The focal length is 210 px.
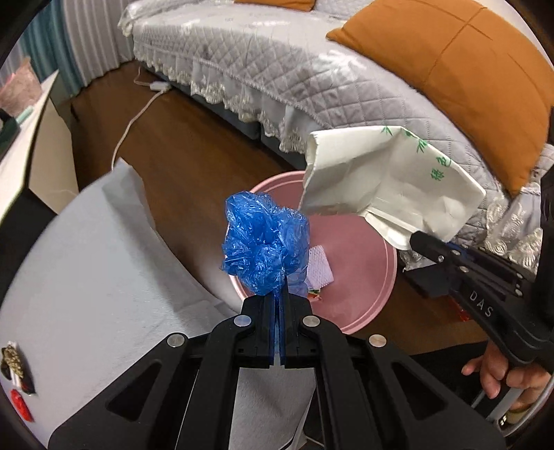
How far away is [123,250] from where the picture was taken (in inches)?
8.31

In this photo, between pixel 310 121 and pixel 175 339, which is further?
pixel 310 121

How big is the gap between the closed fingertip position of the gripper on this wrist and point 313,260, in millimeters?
335

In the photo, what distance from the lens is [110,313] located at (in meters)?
0.18

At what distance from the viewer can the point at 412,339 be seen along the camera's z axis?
1.571ft

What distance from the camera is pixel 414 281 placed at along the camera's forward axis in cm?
51.2

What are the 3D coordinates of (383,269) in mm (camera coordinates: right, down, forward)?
(162, 68, 294)

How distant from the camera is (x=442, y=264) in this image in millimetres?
119

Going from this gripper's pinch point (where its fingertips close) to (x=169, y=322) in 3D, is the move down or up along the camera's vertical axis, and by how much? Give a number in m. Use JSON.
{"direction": "down", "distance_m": 0.067}

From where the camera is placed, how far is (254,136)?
0.63 metres

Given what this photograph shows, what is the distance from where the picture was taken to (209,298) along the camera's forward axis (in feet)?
0.92

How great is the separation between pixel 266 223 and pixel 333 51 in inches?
15.55

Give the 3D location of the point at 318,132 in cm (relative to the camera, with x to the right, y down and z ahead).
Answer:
(2.2, -5.1, 10.6)

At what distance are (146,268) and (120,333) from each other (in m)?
0.09

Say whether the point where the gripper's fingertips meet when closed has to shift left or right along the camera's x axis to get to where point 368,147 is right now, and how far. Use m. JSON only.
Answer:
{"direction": "right", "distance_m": 0.057}

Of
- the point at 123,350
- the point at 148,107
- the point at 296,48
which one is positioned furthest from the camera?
the point at 148,107

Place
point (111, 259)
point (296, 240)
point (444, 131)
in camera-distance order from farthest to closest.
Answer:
point (444, 131)
point (111, 259)
point (296, 240)

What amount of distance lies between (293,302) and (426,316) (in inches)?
26.50

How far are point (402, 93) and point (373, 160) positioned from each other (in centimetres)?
25.7

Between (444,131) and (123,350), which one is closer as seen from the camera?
(123,350)

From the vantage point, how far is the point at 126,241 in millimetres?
219

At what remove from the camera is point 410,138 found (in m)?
0.12

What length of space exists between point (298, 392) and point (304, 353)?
0.20 m

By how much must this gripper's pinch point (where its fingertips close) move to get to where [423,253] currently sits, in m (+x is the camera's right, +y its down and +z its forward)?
(0.121, -0.012, 0.016)

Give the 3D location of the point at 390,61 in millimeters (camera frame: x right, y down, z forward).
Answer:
(209, -304, 265)

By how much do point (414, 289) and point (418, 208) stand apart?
547 millimetres

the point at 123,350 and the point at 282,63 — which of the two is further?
the point at 282,63
